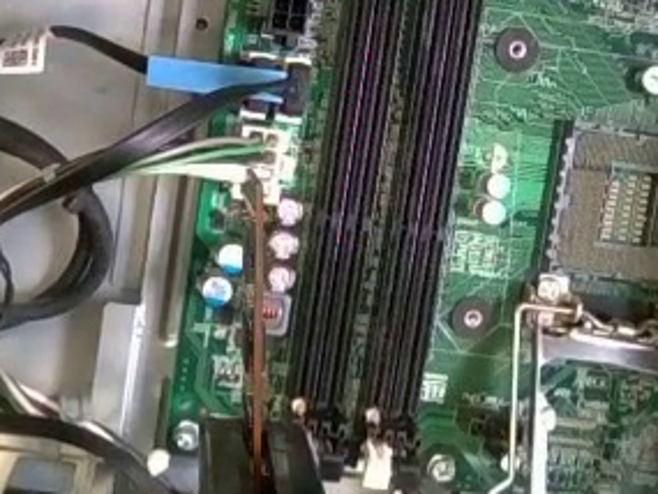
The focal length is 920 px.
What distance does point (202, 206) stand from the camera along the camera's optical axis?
0.25m

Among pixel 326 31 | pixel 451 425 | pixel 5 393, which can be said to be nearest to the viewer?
pixel 5 393

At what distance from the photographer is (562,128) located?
262 millimetres

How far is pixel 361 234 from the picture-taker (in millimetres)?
251

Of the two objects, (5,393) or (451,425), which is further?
(451,425)

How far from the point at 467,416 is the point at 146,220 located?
106mm

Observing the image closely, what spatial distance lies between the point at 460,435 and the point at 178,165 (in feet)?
0.40

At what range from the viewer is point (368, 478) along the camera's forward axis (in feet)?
0.83

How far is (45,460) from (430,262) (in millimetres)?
115

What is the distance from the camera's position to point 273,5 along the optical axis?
0.23 metres

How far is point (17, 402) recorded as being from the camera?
0.22 m

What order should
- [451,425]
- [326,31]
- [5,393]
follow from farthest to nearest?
[451,425]
[326,31]
[5,393]

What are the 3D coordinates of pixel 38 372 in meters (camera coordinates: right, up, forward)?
(-0.085, -0.037, 0.261)

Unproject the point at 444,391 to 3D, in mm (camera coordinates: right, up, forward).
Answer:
(31, -40, 269)

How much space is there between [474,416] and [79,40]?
0.15 meters

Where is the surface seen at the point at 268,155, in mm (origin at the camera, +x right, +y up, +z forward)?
(-15, 23, 224)

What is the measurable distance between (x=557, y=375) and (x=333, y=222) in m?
0.08

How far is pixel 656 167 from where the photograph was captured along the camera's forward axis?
26.7cm

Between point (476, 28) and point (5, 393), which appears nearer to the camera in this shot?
point (5, 393)

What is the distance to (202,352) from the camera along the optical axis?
25.4cm

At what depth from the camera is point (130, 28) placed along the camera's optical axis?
0.813ft
